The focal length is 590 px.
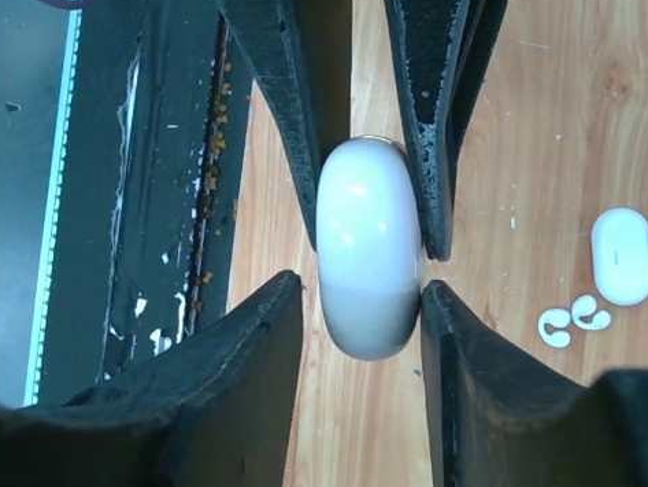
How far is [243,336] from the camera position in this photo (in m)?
0.11

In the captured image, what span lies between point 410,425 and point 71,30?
417 millimetres

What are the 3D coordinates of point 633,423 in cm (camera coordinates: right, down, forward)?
(1.8, 1.0, 3.2)

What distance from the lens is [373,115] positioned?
44.5 centimetres

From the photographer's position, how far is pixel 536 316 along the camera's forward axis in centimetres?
42.1

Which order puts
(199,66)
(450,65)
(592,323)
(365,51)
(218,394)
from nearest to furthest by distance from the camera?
(218,394), (450,65), (592,323), (365,51), (199,66)

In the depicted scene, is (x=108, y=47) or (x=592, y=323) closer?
(x=592, y=323)

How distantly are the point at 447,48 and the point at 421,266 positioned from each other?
5.1 centimetres

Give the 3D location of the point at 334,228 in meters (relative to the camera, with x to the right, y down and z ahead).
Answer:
(0.003, -0.003, 0.132)

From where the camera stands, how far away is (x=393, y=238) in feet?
0.42

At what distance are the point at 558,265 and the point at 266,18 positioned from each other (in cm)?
35.5

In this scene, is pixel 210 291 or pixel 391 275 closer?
pixel 391 275

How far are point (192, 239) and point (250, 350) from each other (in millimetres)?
393

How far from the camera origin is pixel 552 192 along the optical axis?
1.364 feet

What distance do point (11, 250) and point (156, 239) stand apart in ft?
0.42

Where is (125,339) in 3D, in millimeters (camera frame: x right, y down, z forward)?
(-158, 76, 494)

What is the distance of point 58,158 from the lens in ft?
1.65

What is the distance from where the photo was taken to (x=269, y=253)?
46.6 cm

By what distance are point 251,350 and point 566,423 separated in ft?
0.22

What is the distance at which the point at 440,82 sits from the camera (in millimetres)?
118

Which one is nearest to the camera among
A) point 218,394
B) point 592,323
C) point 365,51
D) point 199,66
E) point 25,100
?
point 218,394

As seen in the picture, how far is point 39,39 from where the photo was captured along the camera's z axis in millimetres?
504
